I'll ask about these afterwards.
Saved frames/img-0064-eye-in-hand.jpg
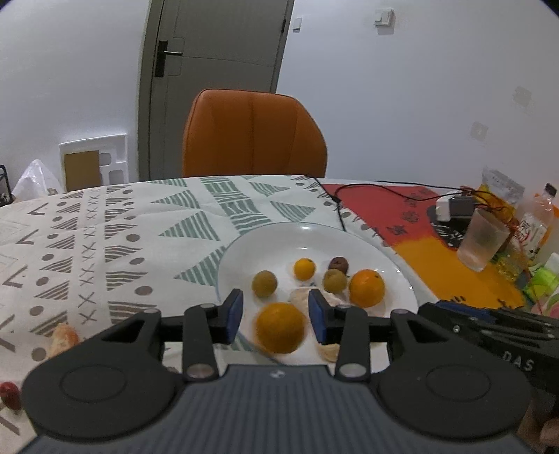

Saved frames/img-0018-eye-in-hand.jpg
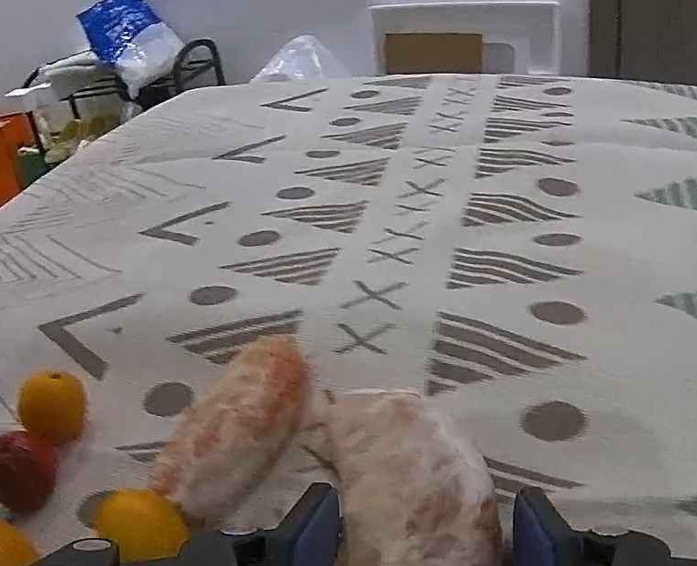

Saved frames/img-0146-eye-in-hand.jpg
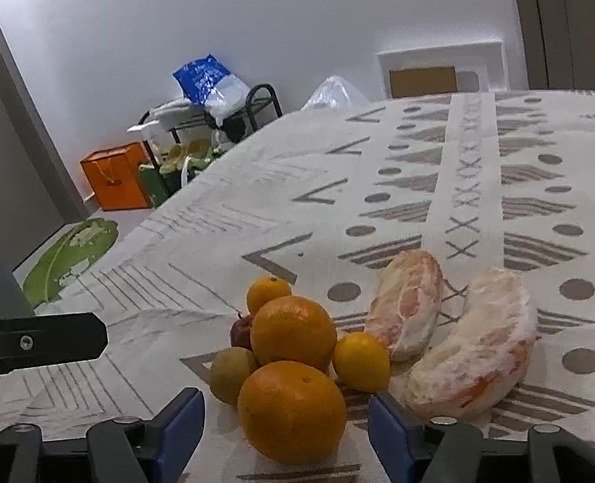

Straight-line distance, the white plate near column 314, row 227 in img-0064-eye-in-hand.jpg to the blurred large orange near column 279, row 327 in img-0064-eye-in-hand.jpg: 204 millimetres.
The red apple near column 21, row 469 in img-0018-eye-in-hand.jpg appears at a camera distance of 184 millimetres.
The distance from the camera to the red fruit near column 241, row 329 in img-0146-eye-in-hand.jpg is 229 millimetres.
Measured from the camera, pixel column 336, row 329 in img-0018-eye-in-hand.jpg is 227 millimetres away.
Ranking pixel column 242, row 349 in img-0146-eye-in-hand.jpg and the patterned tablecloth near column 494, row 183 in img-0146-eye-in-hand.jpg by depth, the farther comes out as the patterned tablecloth near column 494, row 183 in img-0146-eye-in-hand.jpg.
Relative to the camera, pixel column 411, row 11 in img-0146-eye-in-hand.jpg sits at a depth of 1499 millimetres.
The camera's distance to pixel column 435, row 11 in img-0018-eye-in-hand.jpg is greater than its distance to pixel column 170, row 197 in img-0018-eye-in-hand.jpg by 1194 millimetres.
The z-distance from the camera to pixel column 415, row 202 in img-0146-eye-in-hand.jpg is 307 millimetres.
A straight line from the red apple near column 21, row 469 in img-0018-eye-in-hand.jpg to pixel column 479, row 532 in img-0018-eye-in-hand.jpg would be 142 millimetres long.
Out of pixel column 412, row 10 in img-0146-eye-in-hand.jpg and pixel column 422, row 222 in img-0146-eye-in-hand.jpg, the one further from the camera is pixel column 412, row 10 in img-0146-eye-in-hand.jpg.
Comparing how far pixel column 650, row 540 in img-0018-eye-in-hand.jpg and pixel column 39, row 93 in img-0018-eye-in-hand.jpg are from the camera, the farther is pixel column 39, row 93 in img-0018-eye-in-hand.jpg.
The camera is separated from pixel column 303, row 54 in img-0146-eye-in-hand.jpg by 1765 millimetres.
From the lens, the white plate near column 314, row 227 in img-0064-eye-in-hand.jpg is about 321 millimetres away.
